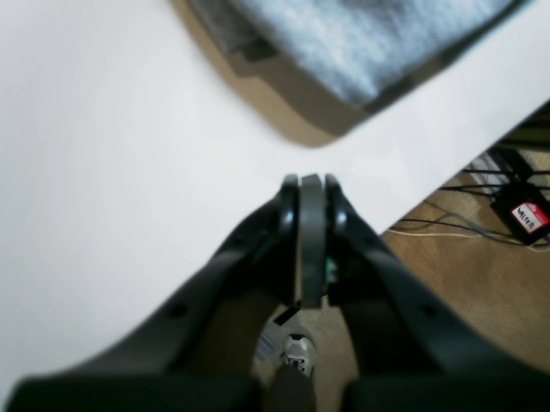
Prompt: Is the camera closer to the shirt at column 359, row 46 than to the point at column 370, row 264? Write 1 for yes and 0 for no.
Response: 0

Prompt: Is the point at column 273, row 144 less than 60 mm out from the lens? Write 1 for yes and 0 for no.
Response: 0

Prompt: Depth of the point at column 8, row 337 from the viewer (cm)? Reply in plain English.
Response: The z-distance from the camera to the point at column 8, row 337 is 17.5 cm.

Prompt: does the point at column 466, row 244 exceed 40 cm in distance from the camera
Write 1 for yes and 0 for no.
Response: 1

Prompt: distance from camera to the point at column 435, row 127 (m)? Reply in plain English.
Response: From the lens, the point at column 435, row 127 is about 0.121 m away.

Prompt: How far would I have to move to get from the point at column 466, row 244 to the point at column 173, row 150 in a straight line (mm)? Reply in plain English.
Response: The Euclidean distance from the point at column 466, row 244 to the point at column 173, row 150 measures 882 mm.

